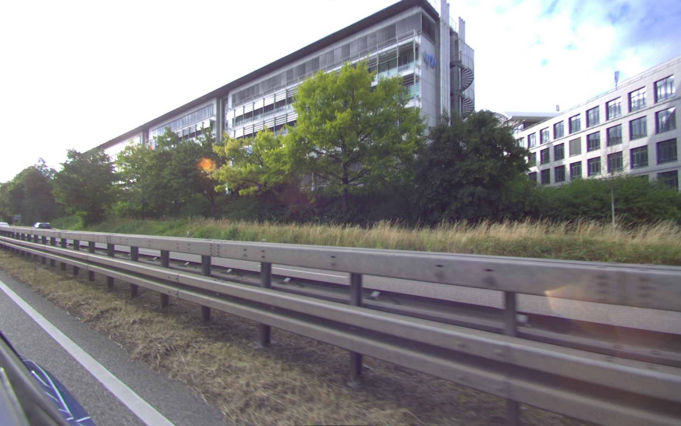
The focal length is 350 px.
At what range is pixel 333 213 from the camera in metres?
28.2

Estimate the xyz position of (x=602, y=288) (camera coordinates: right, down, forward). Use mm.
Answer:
(6642, 1843, 8787)

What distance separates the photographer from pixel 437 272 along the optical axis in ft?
37.0

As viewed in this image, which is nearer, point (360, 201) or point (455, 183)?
point (455, 183)

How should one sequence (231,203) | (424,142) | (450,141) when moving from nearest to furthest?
(450,141) < (424,142) < (231,203)

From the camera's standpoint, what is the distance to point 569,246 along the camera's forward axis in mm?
12886

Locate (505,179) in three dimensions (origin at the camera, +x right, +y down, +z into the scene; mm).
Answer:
(10579, -1963, 21918)

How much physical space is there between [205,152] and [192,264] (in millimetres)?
29887

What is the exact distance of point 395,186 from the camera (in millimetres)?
32008

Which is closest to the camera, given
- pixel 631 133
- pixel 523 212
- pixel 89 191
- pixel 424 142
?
pixel 523 212

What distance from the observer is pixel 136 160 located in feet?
185

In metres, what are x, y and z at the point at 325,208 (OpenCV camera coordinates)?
(-0.86, -0.23, 29.27)

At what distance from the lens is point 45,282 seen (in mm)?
8190

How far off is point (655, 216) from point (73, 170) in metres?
63.4

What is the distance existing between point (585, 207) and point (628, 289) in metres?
14.7

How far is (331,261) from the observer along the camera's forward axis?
47.8 ft

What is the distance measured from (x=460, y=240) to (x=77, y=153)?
56.4 metres

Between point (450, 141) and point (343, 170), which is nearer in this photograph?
point (450, 141)

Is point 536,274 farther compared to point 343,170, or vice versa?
point 343,170

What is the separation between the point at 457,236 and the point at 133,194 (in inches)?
2105

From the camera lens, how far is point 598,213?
20.2m

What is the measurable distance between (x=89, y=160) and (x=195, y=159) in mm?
22654

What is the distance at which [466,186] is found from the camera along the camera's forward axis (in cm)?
2235
